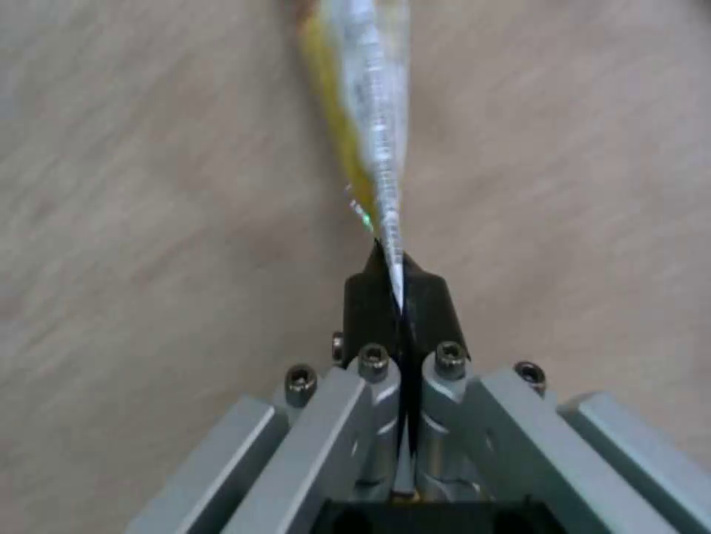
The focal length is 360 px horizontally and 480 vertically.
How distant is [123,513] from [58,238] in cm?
7.4

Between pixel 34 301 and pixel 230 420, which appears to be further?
pixel 34 301

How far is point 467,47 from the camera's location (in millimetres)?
214

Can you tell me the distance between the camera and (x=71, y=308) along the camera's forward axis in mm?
121

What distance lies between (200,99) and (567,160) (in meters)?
0.199

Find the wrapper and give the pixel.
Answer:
[370,113]

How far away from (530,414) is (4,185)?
6.83 inches

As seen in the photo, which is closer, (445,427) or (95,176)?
(445,427)

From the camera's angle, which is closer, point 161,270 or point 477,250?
point 161,270

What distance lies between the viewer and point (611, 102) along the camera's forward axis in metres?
0.238

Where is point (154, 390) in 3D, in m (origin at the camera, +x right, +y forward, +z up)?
(-0.069, 0.121, -0.031)

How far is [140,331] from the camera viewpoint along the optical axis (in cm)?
12.5

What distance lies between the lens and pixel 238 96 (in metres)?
0.162

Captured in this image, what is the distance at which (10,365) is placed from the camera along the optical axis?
0.113m

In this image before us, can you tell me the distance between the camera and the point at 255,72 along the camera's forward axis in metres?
0.168

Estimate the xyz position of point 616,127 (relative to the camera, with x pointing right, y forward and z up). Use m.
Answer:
(0.169, 0.232, 0.068)

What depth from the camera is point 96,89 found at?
0.475 feet

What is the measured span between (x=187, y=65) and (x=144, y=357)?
9.7 centimetres
